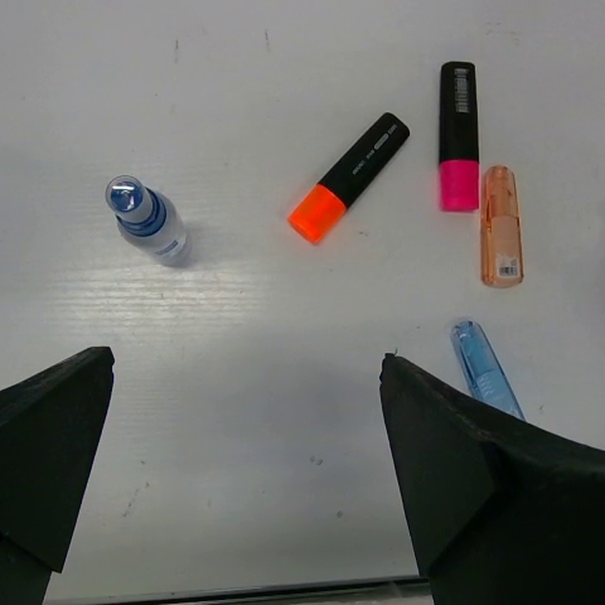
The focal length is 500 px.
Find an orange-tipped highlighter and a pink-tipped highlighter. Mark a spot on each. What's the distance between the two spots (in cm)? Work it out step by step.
Orange-tipped highlighter: at (340, 188), depth ≈ 33.1 cm
Pink-tipped highlighter: at (458, 76), depth ≈ 34.1 cm
Gap in the image plane ≈ 11.6 cm
Depth gap = 34.1 − 33.1 = 1.0 cm
Distance = √(gap in the image plane² + depth gap²) = √(11.6² + 1.0²) = 11.6 cm
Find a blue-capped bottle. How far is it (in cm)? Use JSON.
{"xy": [150, 223], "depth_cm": 23.5}
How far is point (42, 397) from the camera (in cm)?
10.4
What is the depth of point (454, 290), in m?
0.347
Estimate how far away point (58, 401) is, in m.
0.112
